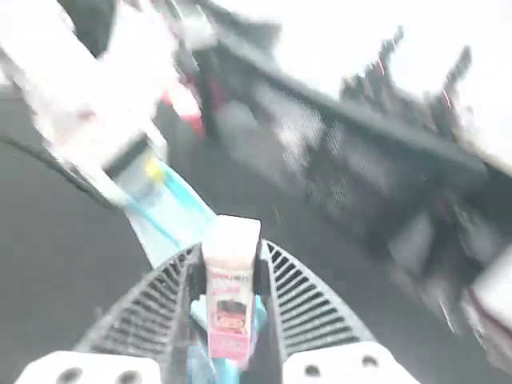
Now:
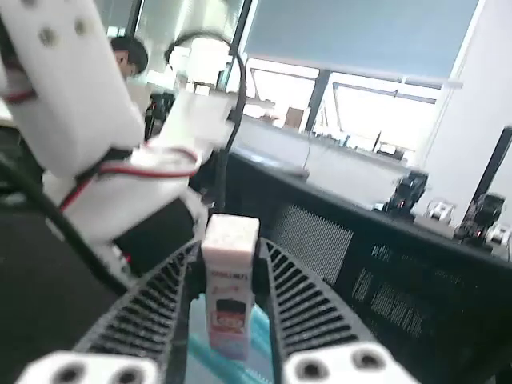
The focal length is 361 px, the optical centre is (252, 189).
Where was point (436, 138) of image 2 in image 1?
out of view
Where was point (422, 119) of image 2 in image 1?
out of view
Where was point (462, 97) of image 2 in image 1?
out of view
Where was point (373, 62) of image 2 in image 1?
out of view
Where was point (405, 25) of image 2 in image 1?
out of view
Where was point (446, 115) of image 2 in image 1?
out of view
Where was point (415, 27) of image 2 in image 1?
out of view
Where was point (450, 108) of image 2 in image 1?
out of view
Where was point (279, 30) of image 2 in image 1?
out of view
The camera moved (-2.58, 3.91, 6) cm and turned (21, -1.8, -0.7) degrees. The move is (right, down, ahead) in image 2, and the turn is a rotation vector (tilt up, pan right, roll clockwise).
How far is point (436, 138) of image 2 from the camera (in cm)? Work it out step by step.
Same point in image 1: out of view, so can't triangulate
Depth ≈ 241.6 cm
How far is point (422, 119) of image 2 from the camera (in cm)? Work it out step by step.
Same point in image 1: out of view, so can't triangulate
Depth ≈ 246.2 cm
